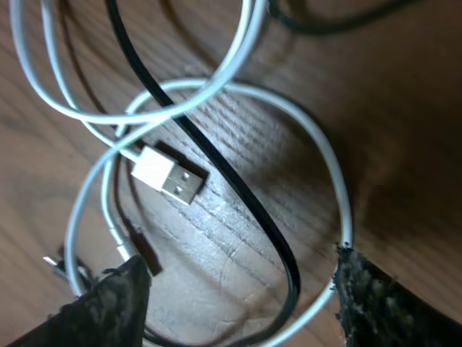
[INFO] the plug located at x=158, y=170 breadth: 1.3 cm
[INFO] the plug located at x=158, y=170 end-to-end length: 2.6 cm
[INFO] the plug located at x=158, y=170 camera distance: 12.0 cm
